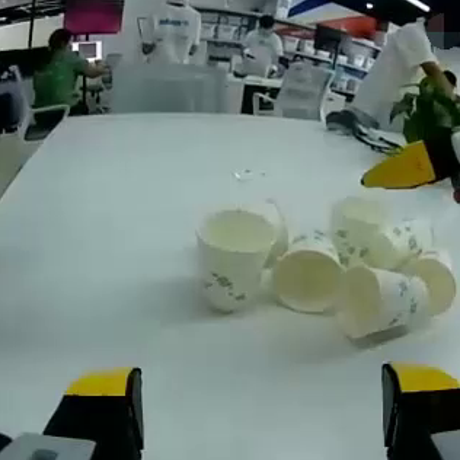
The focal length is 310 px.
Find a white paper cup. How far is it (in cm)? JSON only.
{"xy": [235, 238], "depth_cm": 30.0}
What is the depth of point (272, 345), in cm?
27.4
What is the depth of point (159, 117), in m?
0.96
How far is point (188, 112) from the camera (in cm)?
106.7
